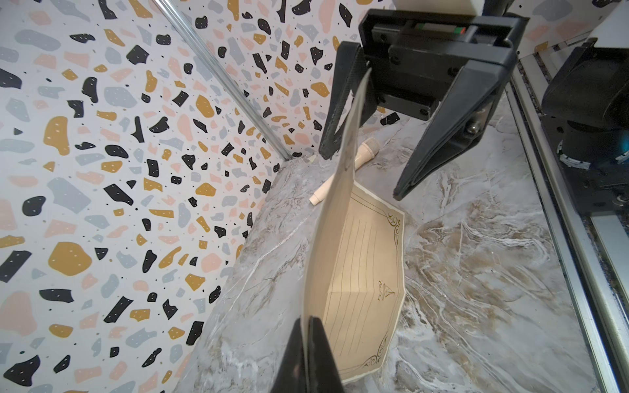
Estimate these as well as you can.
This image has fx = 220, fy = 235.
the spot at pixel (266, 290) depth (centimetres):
55
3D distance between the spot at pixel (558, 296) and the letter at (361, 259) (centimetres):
26
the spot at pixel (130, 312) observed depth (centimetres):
51
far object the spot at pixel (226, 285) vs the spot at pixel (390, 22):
spot at pixel (226, 285)
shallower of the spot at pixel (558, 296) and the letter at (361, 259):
letter at (361, 259)
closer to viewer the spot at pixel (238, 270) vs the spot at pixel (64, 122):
spot at pixel (64, 122)
